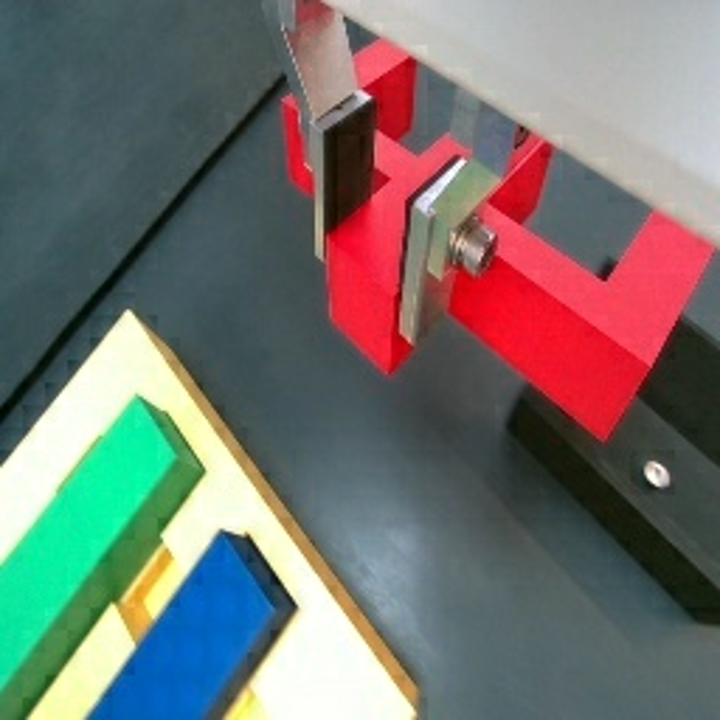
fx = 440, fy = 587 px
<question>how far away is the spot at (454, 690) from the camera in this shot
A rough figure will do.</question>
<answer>23 centimeters</answer>
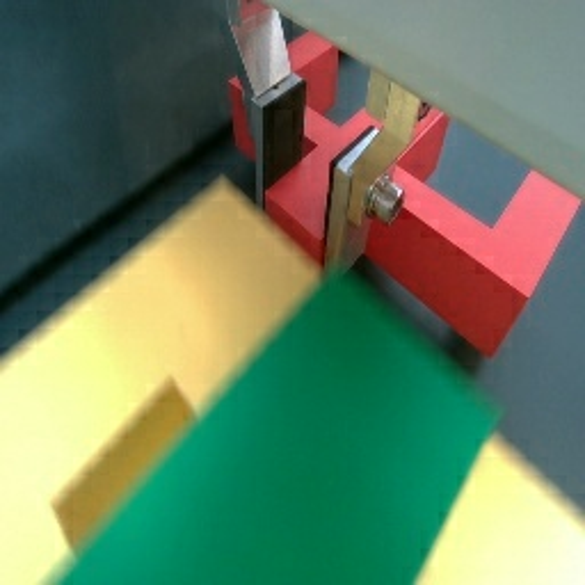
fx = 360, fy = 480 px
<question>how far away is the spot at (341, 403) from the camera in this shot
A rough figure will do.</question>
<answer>6 centimeters</answer>
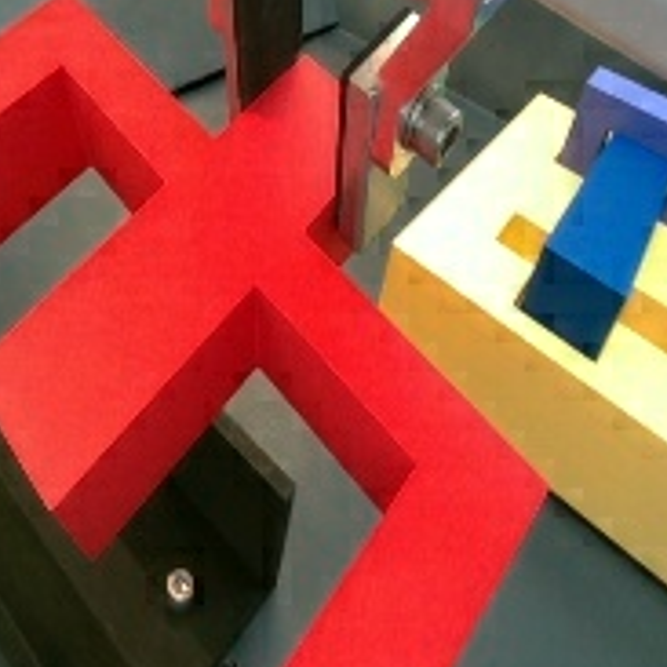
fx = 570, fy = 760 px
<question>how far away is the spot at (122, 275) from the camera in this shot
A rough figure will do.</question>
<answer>12 centimeters</answer>
